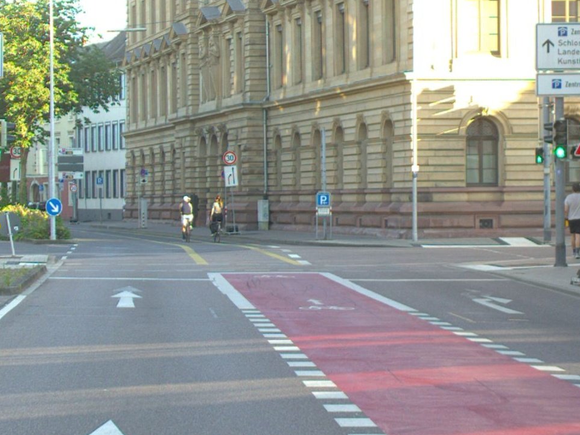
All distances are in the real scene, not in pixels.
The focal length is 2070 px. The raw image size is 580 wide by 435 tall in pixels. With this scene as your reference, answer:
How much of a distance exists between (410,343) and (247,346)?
170cm

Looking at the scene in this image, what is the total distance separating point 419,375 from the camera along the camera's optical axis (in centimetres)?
1741

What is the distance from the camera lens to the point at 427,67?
237 ft

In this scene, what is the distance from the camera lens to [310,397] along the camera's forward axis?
15.4 m

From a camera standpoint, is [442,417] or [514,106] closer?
[442,417]

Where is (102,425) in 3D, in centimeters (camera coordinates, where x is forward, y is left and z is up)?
(1335, 121, -134)

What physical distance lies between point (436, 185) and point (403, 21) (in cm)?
754

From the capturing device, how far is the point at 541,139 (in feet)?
240

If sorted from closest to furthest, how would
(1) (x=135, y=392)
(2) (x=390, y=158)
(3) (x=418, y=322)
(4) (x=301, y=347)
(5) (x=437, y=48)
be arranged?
(1) (x=135, y=392)
(4) (x=301, y=347)
(3) (x=418, y=322)
(5) (x=437, y=48)
(2) (x=390, y=158)

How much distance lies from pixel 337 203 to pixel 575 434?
61.3 m

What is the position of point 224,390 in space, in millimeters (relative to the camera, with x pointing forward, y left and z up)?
(15894, 503, -1318)

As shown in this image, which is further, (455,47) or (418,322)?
(455,47)

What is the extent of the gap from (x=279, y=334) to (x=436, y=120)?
5068 centimetres

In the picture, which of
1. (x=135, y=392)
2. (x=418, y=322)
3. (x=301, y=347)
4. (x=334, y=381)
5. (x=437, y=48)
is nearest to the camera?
(x=135, y=392)

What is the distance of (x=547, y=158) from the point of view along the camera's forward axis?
73.1 metres

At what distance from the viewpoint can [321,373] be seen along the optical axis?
17293mm

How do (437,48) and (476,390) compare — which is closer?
(476,390)

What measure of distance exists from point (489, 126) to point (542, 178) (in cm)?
260

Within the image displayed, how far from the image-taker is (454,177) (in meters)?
72.7

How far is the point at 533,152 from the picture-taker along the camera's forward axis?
73.0 meters

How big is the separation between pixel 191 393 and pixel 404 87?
60.7 meters

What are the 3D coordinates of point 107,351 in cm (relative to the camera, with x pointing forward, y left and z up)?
(1932, 171, -125)

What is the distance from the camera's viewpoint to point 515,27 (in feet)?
242
